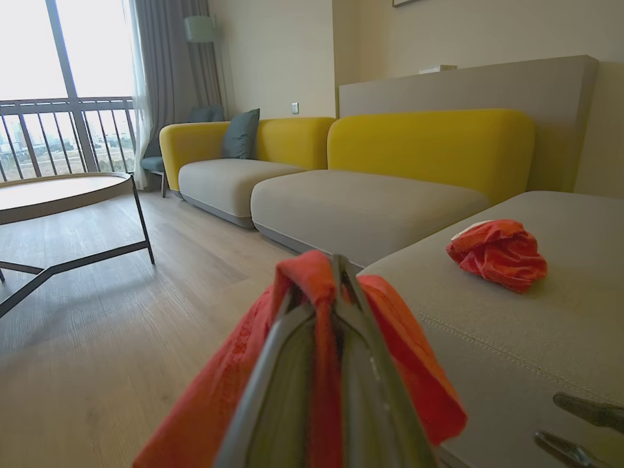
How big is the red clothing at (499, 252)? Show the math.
Actual size ≈ 10.9 cm
Edge pixels: (488, 280), (513, 220)
Size in pixels = sqrt((513 - 488)^2 + (280 - 220)^2) = 65 px
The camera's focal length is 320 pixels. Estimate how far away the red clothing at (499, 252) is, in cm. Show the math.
Depth = focal length * actual size / size in pixels = 320 * 10.9 / 65 = 53.7 cm
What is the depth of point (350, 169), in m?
1.94
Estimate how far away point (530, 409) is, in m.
0.42
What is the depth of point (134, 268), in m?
1.54
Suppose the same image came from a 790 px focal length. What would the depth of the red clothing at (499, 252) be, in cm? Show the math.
Depth = focal length * actual size / size in pixels = 790 * 10.9 / 65 = 132.5 cm
